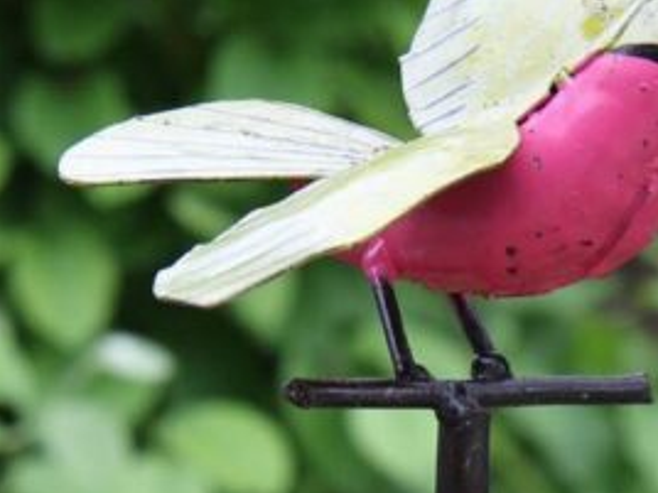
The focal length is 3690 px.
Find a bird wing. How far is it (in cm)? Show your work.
Pixel: (332, 214)
Edges: (158, 295), (514, 126)
Apparent size = √((514 - 158)² + (295 - 126)²) = 394 px
True size ≈ 8.8 cm
Distance from the camera = focal length × true size / apparent size = 3690 × 8.8 / 394 = 82.4 cm
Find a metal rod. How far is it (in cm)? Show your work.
Pixel: (465, 388)
Edges: (288, 393), (646, 388)
Apparent size = √((646 - 288)² + (393 - 388)²) = 358 px
True size ≈ 8.6 cm
Distance from the camera = focal length × true size / apparent size = 3690 × 8.6 / 358 = 88.6 cm
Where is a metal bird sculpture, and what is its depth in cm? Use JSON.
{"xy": [494, 114], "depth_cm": 89.3}
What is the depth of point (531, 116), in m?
0.89
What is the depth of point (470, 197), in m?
0.88
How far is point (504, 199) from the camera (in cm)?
87.7
